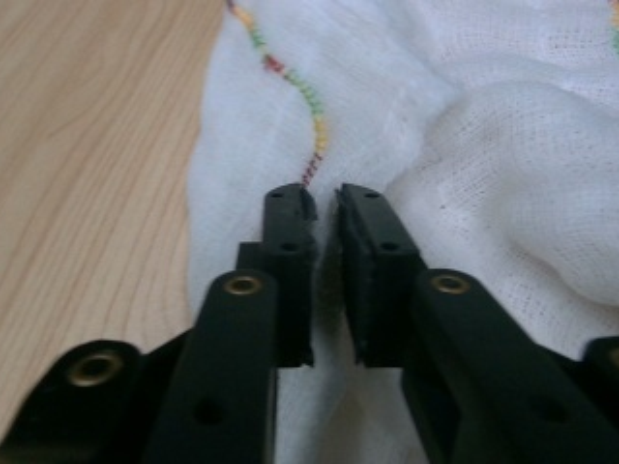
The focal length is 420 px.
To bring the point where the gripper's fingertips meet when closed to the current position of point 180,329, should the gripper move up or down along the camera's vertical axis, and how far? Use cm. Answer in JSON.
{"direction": "down", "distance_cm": 2.2}

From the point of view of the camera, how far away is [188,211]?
0.132 meters

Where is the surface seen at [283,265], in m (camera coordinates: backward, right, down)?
(-0.080, -0.005, 0.006)

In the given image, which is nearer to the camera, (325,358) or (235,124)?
(325,358)

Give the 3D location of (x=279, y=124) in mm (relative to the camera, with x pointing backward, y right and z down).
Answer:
(-134, -10, -34)

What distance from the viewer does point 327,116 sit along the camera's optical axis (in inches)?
5.18

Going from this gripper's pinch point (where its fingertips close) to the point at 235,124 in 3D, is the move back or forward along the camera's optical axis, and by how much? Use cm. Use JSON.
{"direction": "forward", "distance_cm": 2.4}

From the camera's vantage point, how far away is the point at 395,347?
8.4 cm

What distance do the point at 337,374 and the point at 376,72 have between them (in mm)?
91

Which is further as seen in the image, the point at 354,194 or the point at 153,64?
the point at 153,64

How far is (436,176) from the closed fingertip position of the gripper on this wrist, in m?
0.041

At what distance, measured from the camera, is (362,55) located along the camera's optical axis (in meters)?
0.135

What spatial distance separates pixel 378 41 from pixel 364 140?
0.118 ft

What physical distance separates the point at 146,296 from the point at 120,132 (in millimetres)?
65

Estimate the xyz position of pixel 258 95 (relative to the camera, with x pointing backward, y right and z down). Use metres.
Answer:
(-0.140, -0.017, -0.046)

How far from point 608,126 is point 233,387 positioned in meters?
0.111

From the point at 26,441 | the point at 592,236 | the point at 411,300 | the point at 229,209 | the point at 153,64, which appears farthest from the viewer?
the point at 153,64

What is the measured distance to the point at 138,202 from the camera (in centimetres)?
14.0

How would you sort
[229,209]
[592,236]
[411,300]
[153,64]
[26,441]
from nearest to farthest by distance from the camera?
[26,441] → [411,300] → [592,236] → [229,209] → [153,64]

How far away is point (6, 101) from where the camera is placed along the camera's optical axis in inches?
6.53

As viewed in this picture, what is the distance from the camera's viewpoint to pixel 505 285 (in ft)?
0.354

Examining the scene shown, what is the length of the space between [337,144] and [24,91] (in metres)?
0.136

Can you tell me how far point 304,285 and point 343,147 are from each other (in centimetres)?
5.8

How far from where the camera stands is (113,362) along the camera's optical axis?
0.201ft

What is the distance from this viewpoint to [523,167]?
0.356 ft

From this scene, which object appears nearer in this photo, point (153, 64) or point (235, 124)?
point (235, 124)

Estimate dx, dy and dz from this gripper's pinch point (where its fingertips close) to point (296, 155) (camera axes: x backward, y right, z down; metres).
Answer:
(-0.015, -0.009, -0.030)
